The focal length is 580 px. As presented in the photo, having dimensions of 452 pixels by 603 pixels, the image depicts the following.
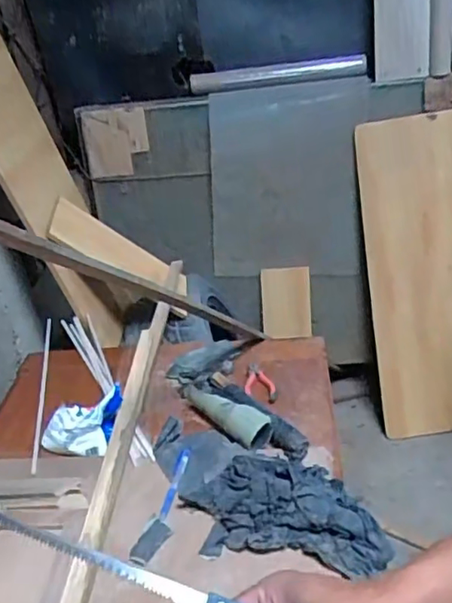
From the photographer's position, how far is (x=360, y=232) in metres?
1.924

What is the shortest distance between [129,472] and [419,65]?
145.4cm

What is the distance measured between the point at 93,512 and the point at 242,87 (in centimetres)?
134.6

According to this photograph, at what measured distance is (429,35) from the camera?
1688 mm

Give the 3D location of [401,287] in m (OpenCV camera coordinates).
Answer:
(0.605, -0.048, 2.003)

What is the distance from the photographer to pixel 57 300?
4.584 feet

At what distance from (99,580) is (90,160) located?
1.289 m

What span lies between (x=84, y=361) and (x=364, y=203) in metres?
1.099

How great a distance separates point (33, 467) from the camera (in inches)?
35.78

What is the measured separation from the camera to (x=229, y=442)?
900mm

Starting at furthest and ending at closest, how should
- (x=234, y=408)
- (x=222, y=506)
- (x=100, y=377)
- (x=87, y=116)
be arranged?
(x=87, y=116)
(x=100, y=377)
(x=234, y=408)
(x=222, y=506)

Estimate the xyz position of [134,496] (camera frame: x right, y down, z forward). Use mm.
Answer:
(-133, 282, 834)

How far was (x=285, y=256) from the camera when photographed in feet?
6.166

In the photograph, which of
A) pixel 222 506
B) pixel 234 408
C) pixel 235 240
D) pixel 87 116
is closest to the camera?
pixel 222 506

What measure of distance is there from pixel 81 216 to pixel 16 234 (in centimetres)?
86.4

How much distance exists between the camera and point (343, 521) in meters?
0.730

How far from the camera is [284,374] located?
41.27 inches

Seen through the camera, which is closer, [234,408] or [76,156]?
[234,408]

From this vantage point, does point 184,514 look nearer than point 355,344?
Yes

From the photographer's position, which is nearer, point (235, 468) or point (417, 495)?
point (235, 468)

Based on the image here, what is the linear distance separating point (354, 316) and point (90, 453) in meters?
1.255

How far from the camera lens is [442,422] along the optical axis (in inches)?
79.93

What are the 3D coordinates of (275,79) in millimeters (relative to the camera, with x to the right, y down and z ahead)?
(146, -655, 1723)
